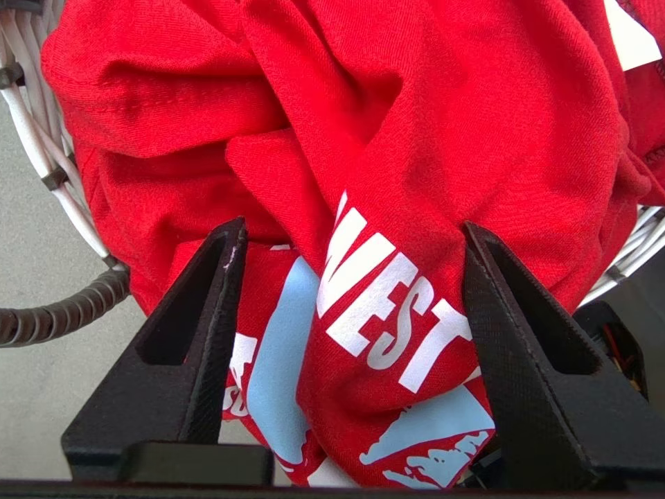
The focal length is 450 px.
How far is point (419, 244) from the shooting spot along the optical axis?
111mm

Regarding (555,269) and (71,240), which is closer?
(555,269)

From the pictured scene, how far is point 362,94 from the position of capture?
12.0 centimetres

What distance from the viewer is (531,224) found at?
0.410ft

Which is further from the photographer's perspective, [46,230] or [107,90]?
[46,230]

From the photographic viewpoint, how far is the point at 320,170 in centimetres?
11.3

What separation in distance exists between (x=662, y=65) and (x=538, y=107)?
3.19 inches

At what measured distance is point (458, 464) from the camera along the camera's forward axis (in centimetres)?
13.7

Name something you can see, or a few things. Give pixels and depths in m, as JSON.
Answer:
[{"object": "garment", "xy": [423, 138], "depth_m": 0.116}]

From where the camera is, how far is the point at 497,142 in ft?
0.43

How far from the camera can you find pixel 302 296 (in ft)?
0.42

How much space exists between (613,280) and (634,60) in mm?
129

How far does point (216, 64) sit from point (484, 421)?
0.404 feet

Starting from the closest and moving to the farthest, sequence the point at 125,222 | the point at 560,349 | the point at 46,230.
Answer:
the point at 560,349
the point at 125,222
the point at 46,230

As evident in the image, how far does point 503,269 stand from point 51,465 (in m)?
0.78

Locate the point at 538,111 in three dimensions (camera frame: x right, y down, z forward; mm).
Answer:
(59, -39, 133)

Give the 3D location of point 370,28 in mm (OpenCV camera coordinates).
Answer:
(9, -55, 114)

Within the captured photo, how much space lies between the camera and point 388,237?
0.365ft
